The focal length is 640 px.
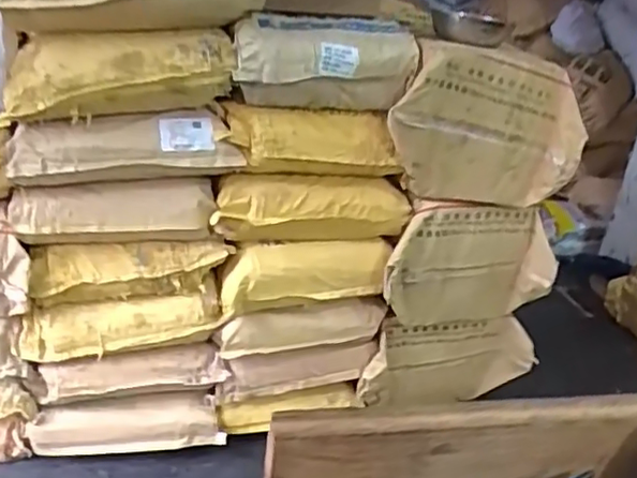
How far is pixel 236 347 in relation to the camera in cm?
141.0

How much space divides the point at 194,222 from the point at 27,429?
57.8cm

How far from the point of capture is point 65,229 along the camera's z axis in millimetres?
1272

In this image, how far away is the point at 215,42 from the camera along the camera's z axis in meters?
1.215

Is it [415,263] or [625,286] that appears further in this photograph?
[625,286]

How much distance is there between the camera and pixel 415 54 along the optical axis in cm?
130.3

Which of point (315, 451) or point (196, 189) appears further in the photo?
point (196, 189)

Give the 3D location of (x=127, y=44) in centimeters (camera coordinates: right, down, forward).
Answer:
(-34.5, -35.1, 116.0)

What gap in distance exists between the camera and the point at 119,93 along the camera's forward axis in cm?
116.4

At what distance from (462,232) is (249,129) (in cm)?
52.6

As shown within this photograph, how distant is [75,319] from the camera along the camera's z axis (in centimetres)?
132.9

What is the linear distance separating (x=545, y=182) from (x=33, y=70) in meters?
1.043

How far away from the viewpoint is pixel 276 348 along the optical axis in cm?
145.9

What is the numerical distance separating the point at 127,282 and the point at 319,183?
460mm

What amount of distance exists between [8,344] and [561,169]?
1204 millimetres

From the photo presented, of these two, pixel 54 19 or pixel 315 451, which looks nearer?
pixel 315 451

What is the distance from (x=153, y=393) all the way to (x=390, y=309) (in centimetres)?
57.4

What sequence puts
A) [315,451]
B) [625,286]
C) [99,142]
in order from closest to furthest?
[315,451] < [99,142] < [625,286]

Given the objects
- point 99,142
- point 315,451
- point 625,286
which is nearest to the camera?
point 315,451

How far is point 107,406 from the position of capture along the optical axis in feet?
4.634

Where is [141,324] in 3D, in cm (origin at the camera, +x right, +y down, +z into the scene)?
(-37.6, 18.1, 136.4)

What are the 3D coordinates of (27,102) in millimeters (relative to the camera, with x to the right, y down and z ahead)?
(-513, -241, 1134)

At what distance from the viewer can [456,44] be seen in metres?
1.292
